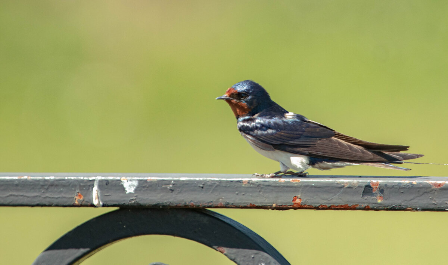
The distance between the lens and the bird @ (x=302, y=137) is 48 cm.
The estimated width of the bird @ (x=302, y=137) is 4 cm.
